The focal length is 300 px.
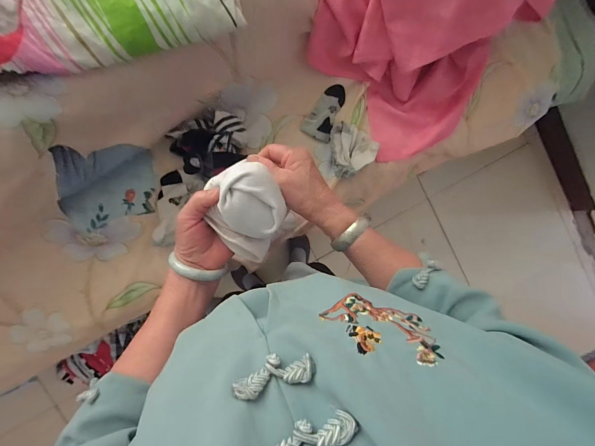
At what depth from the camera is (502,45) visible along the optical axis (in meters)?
0.753

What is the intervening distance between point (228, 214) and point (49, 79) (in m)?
0.386

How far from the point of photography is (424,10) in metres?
0.561

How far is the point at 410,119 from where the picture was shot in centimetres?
75.3

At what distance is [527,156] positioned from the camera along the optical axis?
4.490 feet

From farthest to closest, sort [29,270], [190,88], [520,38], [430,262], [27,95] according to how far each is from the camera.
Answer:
[520,38] → [29,270] → [190,88] → [27,95] → [430,262]

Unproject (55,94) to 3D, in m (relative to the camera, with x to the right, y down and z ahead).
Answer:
(-0.371, -0.197, 0.469)

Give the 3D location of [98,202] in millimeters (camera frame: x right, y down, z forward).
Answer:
(-454, -45, 690)

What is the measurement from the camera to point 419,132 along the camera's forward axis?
0.756m

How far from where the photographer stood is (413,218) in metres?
1.355

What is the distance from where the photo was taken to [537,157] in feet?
4.483

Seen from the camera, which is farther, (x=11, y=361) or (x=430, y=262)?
(x=11, y=361)

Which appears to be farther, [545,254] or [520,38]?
[545,254]

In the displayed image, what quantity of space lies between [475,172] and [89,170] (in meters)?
1.518

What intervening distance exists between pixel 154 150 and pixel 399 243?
109.8cm

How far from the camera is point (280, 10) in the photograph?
0.547 meters

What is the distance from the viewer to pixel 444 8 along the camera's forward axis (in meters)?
0.555

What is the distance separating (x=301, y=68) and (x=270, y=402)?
27.10 inches

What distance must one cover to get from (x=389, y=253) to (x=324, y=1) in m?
0.546

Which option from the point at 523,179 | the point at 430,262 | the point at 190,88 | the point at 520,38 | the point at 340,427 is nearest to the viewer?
the point at 340,427

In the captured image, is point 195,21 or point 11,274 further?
point 11,274

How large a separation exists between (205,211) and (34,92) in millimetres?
346

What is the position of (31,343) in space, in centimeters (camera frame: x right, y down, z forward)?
(-58.4, 26.6, 66.5)
